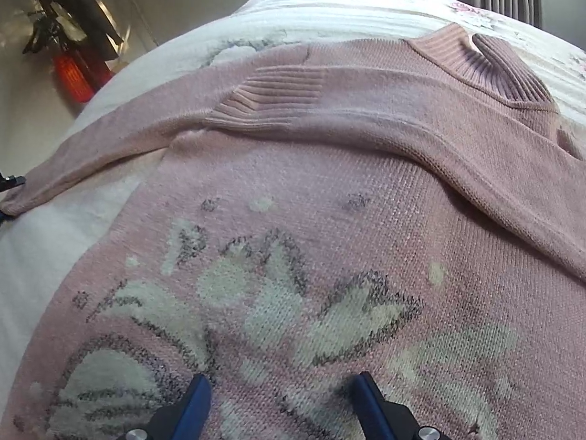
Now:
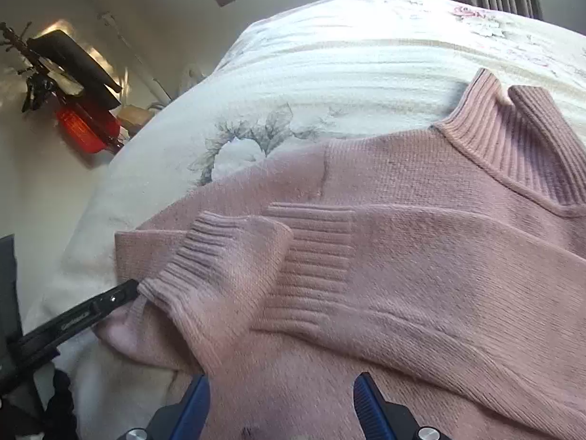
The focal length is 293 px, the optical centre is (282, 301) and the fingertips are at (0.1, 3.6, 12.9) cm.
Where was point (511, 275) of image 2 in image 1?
[460, 112]
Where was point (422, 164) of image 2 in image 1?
[387, 56]
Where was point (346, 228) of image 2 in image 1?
[320, 75]
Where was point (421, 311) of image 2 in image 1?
[379, 111]
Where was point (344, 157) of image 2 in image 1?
[324, 48]
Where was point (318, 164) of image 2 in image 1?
[302, 51]
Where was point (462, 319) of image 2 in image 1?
[417, 117]
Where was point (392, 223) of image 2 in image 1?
[358, 74]
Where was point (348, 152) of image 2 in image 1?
[328, 45]
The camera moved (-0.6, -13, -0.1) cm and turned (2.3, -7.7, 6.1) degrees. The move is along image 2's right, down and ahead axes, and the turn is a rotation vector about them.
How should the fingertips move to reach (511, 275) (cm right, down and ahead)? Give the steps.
In image 1: (460, 112)
Lens distortion: too large to triangulate
Depth by eye ≈ 12.9 cm
Right of the camera ≈ 13.0 cm
Down from the camera ≈ -1.5 cm
From the fingertips = (right, down, depth) - fingertips = (13.0, -1.5, 12.9) - (0.1, 3.6, 12.9) = (12.9, -5.1, 0.0) cm
Would the fingertips close on that exact spot? no
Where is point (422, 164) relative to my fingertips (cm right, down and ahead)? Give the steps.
In image 1: (387, 56)
Lens distortion: too large to triangulate
Depth by eye ≈ 18.6 cm
Right of the camera ≈ 10.5 cm
Down from the camera ≈ -10.4 cm
From the fingertips = (right, down, depth) - fingertips = (10.5, -10.4, 18.6) - (0.1, 3.6, 12.9) = (10.4, -14.0, 5.7) cm
Would the fingertips close on that exact spot? no
